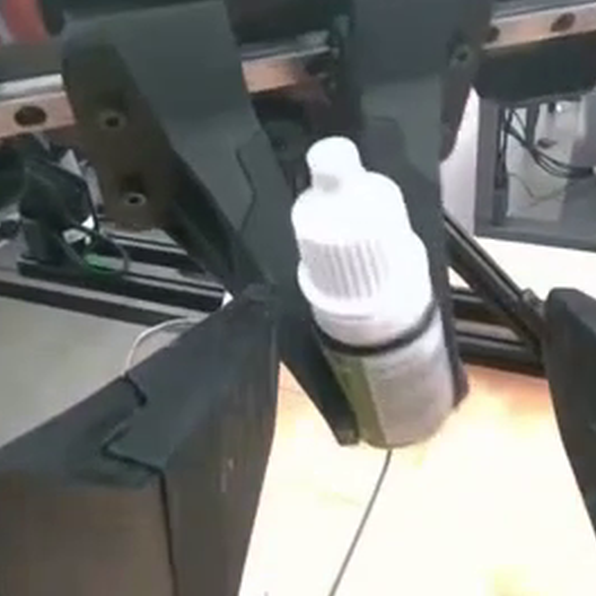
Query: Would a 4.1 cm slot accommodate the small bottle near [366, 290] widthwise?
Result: yes
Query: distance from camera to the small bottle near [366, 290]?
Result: 0.095 m
